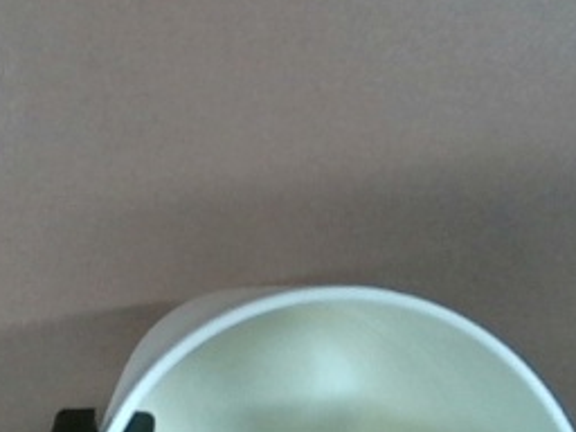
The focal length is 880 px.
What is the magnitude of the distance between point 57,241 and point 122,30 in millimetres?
56

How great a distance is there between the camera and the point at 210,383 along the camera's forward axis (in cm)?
21.3

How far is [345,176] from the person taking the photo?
230mm

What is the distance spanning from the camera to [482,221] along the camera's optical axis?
0.238 meters

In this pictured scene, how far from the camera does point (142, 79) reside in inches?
8.59

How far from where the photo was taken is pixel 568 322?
0.800 feet

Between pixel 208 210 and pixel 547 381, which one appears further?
pixel 547 381

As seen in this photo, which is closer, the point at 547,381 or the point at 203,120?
the point at 203,120

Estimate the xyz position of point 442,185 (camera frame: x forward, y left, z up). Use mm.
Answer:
(235, -39, 8)

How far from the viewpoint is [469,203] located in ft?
0.776

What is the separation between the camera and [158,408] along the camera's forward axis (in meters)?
0.210

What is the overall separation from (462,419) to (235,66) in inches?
3.91

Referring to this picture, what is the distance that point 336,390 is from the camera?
0.217 meters

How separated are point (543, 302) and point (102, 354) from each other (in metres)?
0.116

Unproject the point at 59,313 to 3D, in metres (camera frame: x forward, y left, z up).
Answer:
(0.218, 0.058, -0.025)

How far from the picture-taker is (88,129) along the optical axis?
0.710 feet

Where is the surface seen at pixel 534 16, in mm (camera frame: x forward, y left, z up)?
(237, -63, 52)

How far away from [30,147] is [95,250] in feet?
0.102

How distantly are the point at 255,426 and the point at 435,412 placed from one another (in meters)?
0.044

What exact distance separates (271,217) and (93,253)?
0.152 feet
